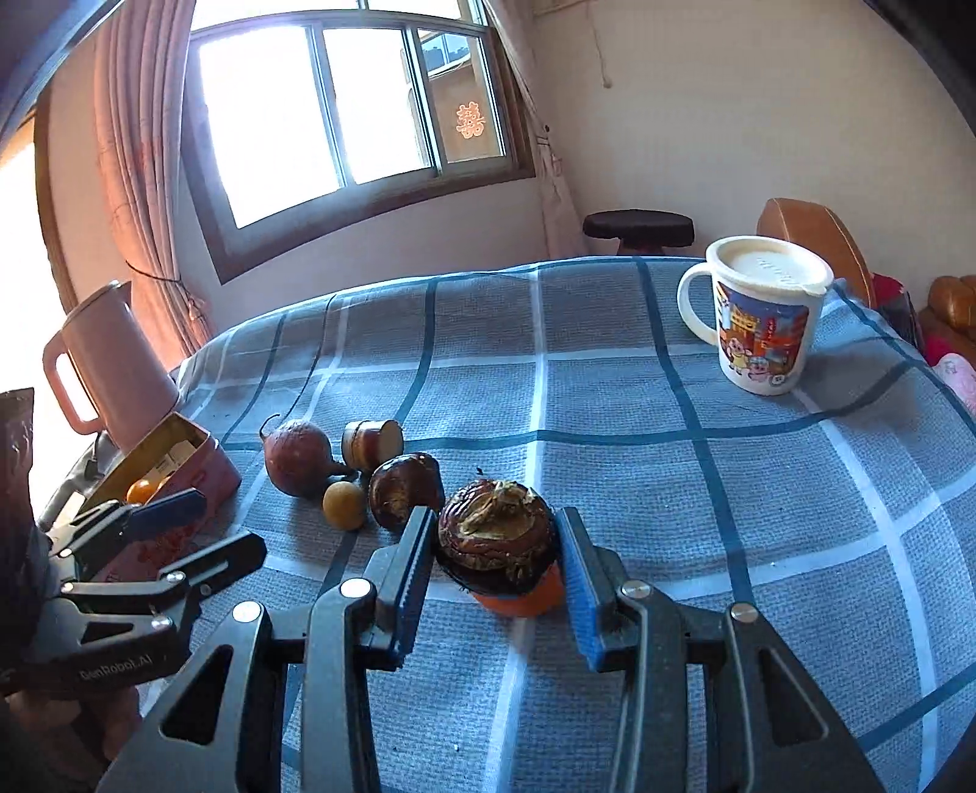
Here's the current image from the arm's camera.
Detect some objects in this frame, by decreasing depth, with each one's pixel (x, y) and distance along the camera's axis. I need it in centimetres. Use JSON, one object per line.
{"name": "black round stool", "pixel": [639, 232], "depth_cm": 159.6}
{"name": "dark red beetroot", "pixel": [299, 462], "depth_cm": 20.8}
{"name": "small tan ball", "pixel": [344, 504], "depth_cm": 19.6}
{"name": "dark red beetroot", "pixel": [402, 483], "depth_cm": 18.8}
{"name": "white printed mug", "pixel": [769, 293], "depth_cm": 17.3}
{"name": "orange round object", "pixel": [549, 593], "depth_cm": 13.3}
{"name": "dark red beetroot", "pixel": [496, 538], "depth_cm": 10.3}

